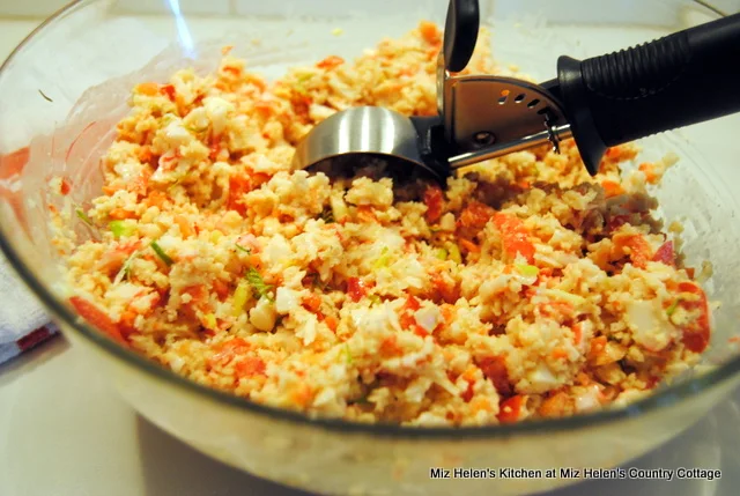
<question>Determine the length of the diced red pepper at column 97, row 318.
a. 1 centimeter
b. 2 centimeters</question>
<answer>b.</answer>
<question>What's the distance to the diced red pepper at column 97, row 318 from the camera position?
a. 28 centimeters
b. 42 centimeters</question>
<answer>a.</answer>
